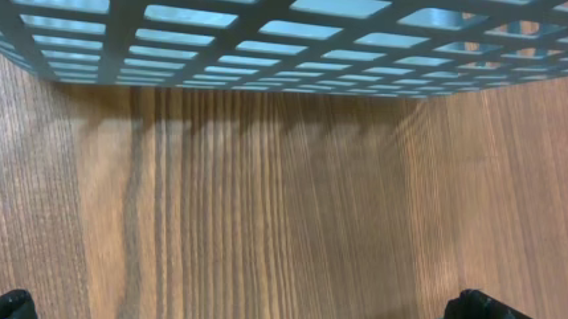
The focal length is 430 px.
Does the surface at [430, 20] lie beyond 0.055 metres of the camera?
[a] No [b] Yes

[b] Yes

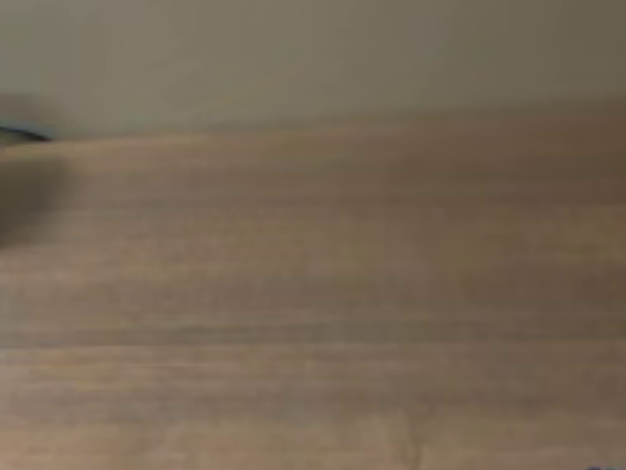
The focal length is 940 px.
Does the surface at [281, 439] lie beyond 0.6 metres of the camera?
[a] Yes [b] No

[b] No

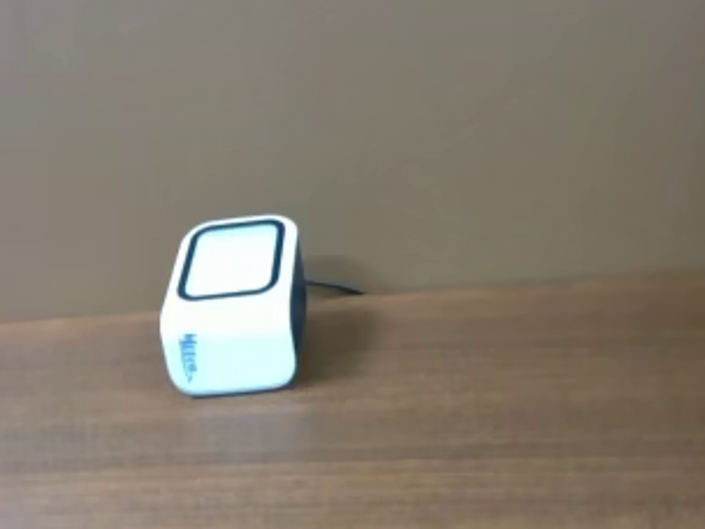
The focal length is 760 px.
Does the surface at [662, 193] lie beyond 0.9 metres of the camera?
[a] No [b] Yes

[a] No

